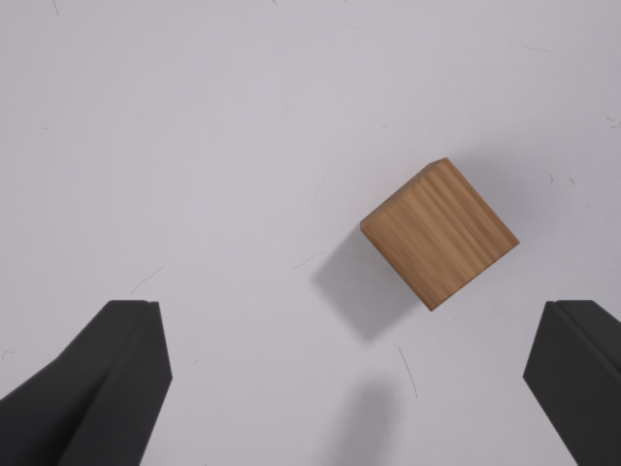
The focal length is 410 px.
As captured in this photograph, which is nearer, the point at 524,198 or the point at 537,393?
the point at 537,393

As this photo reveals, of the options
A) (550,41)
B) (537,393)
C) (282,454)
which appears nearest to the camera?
(537,393)

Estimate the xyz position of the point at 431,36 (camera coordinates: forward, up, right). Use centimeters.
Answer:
(14.1, 6.7, 4.1)

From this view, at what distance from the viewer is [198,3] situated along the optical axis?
14.9 cm

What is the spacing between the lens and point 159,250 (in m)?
0.161

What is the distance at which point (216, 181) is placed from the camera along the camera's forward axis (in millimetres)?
155

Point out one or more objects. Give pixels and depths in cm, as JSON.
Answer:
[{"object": "cube", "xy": [438, 233], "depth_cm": 11.7}]

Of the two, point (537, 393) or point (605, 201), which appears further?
point (605, 201)

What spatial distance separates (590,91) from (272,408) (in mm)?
160

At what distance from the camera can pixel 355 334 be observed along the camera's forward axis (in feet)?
0.510

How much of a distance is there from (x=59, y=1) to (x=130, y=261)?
101mm

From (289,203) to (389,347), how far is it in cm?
6.5

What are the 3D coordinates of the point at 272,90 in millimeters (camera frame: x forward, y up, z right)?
(149, 51, -14)

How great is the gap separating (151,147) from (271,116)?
0.047 m

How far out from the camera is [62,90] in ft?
0.520

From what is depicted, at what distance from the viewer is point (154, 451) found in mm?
171

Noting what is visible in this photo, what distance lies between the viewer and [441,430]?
156mm

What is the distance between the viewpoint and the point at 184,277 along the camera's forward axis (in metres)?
0.161
